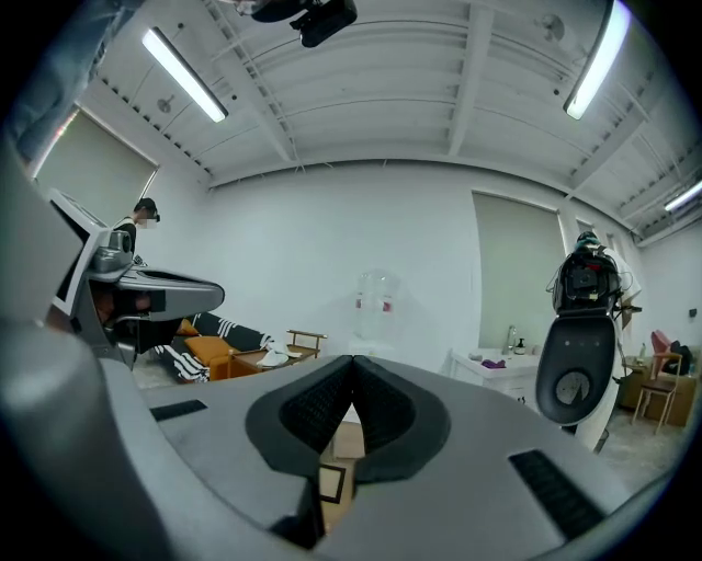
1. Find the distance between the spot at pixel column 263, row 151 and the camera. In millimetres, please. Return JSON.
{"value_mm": 1869}
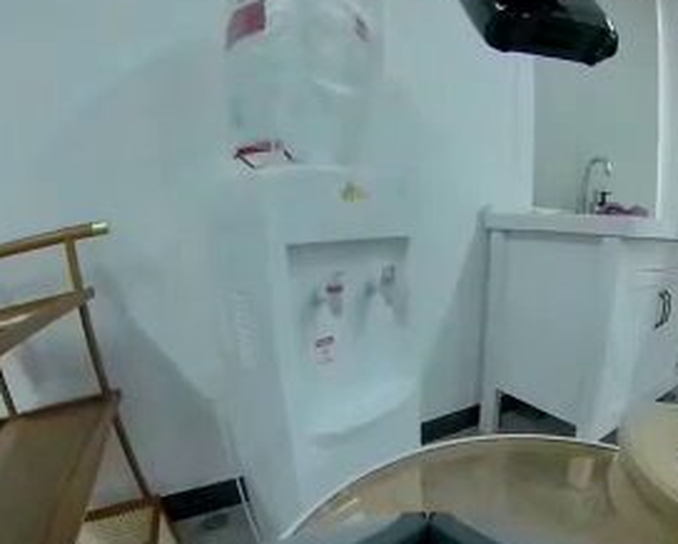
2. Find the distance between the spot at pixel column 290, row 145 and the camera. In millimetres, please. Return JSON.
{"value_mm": 612}
